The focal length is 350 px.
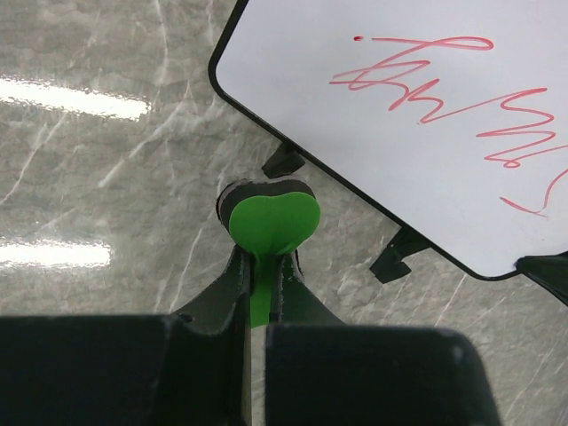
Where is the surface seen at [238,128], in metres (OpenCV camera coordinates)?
(-0.034, -0.067, 0.266)

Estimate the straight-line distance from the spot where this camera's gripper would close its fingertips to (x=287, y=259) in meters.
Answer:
0.022

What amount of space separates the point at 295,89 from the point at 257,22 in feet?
0.149

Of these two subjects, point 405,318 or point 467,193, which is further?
point 405,318

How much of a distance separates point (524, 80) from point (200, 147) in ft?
0.685

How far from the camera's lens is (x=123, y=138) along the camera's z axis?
0.240 meters

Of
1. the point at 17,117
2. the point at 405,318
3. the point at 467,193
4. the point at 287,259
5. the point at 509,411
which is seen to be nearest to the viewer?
the point at 287,259

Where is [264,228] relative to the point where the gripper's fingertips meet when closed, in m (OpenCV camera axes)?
(-0.001, -0.013, -0.023)

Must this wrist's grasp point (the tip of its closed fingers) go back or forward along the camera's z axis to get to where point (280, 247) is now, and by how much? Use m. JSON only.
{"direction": "back", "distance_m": 0.018}

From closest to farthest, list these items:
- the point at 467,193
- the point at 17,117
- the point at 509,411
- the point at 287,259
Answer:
1. the point at 287,259
2. the point at 17,117
3. the point at 467,193
4. the point at 509,411

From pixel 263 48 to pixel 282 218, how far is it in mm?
138

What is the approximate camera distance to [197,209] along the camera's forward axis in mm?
269

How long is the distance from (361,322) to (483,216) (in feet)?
0.520

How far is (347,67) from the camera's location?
209mm

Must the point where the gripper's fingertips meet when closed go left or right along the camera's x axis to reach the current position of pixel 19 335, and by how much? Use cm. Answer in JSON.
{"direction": "left", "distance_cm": 2.1}

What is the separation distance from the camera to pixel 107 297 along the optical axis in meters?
0.260

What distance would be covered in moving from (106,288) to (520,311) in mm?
480

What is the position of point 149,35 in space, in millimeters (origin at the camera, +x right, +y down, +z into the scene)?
(-90, -121, 232)

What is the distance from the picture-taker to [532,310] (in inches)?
17.72

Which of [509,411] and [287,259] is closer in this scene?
[287,259]

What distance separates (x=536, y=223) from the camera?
0.832 feet

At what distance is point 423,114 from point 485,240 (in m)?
0.125

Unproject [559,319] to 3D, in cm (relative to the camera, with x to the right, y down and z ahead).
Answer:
(38.4, 14.5, 47.6)

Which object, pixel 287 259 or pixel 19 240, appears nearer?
pixel 287 259

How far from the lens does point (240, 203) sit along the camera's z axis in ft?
0.396

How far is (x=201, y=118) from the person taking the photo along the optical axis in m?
0.255

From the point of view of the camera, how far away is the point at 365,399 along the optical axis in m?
0.031
